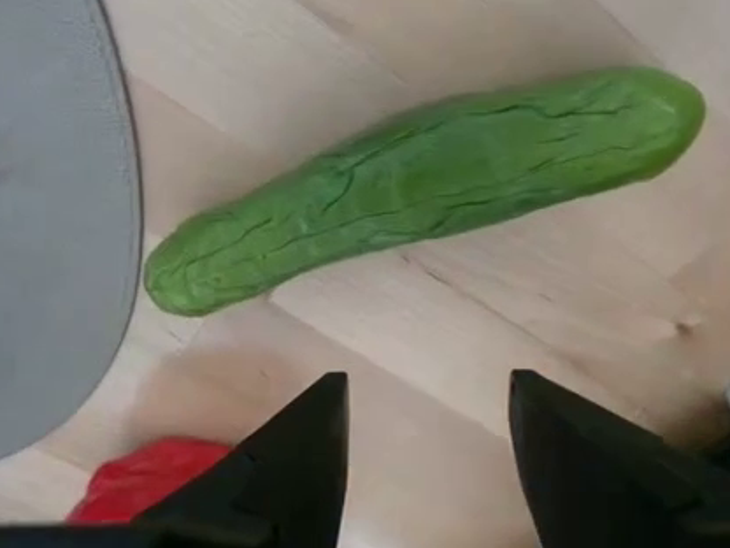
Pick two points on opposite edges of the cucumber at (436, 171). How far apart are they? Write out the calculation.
Actual size ~ 15.8 cm
Edges: (147, 261), (699, 91)
Size in the image = sqrt((699 - 147)**2 + (261 - 91)**2) = 578 px
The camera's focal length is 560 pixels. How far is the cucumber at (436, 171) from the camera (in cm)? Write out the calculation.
Distance from the camera = focal length * actual size / size in the image = 560 * 15.8 / 578 = 15.3 cm
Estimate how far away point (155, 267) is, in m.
0.169
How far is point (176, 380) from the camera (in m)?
0.240
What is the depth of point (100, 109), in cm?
18.2
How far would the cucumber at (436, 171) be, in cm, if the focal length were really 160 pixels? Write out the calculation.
Distance from the camera = focal length * actual size / size in the image = 160 * 15.8 / 578 = 4.4 cm
